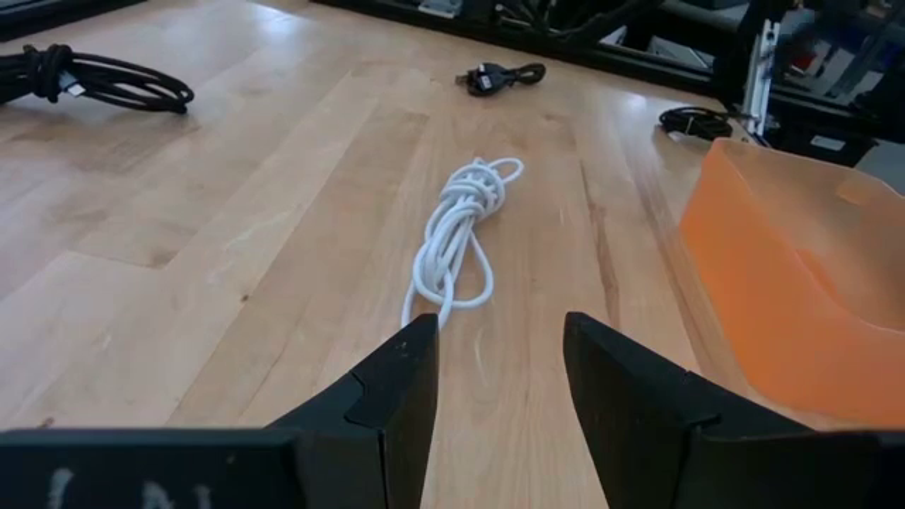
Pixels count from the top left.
Is a small rightward camera yaw a good way to centre the knot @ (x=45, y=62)?

no

If this photo were flipped top-to-bottom, on which side would the orange tray @ (x=825, y=354) appear, left or right?

right

Rotate the picture 90 degrees anticlockwise: which edge, top or bottom, is the knot now closer to?

bottom

